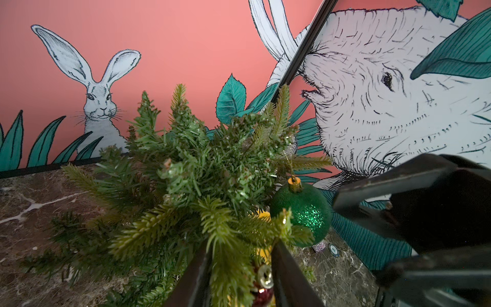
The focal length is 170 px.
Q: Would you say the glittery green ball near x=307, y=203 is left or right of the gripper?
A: right
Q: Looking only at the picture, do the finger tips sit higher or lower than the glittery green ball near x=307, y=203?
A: lower
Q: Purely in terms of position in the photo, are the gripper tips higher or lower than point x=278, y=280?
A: higher
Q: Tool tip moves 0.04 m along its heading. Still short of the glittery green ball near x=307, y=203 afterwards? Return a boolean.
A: true
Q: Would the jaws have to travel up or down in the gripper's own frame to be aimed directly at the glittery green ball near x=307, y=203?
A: down
